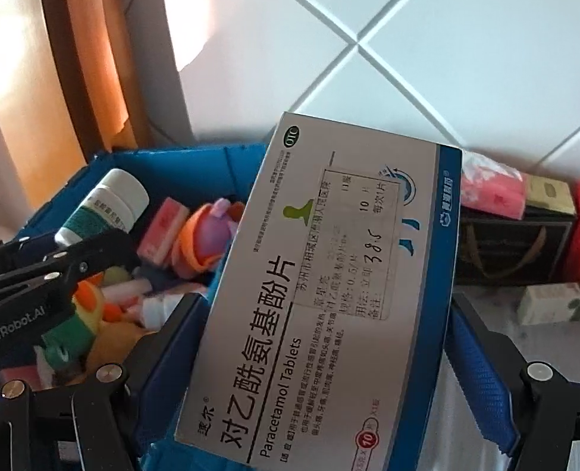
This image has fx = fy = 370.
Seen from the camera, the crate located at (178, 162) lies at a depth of 651 mm.
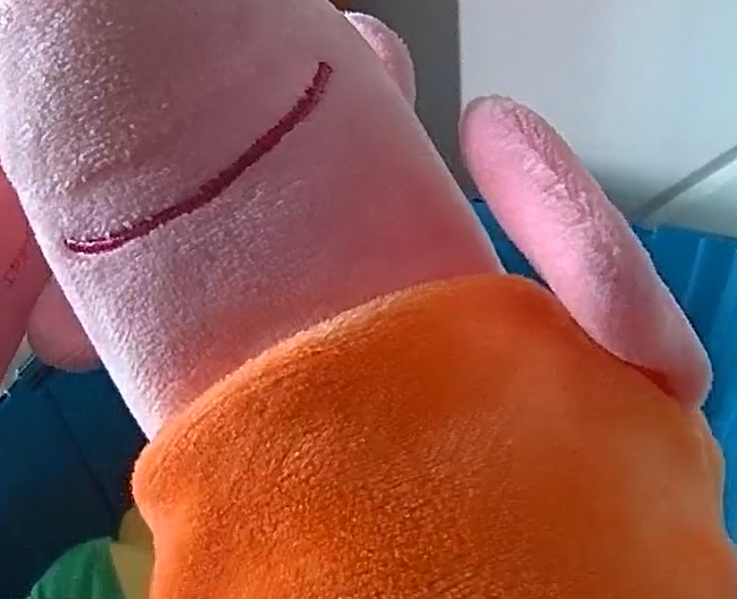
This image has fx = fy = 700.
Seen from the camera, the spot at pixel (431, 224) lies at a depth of 102 mm.
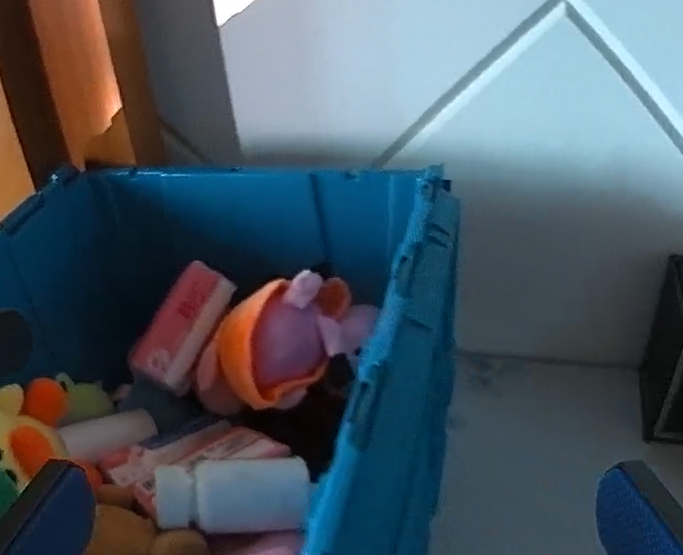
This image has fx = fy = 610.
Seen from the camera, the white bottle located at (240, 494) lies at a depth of 380 mm.
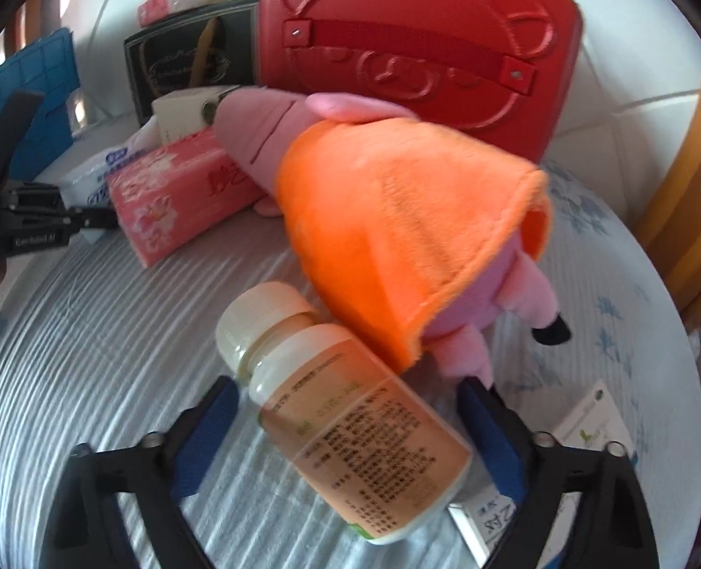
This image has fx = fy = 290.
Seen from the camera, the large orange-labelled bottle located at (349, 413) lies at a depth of 78 mm.
